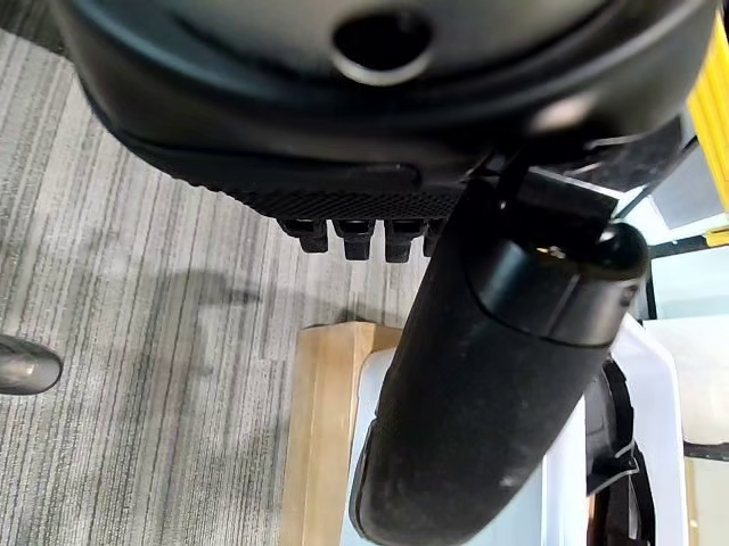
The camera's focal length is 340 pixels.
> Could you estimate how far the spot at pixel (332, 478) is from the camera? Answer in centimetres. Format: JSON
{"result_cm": 50.2}
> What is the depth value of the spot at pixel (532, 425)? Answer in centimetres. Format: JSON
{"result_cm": 6.4}
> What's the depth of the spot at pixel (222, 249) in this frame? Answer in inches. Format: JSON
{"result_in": 22.4}
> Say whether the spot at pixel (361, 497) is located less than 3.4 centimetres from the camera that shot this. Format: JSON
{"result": false}
